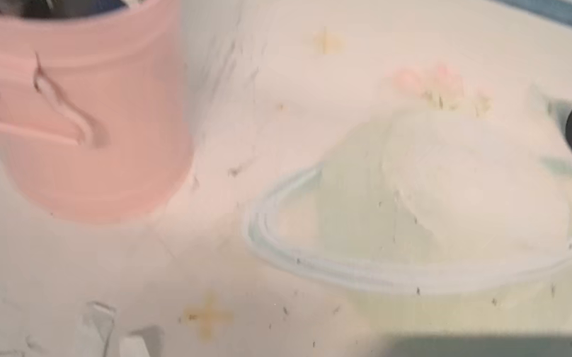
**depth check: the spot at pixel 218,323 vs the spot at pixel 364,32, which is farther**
the spot at pixel 364,32

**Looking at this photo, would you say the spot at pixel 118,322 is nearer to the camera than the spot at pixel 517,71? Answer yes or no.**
yes

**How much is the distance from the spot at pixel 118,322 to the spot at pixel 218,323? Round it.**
5cm

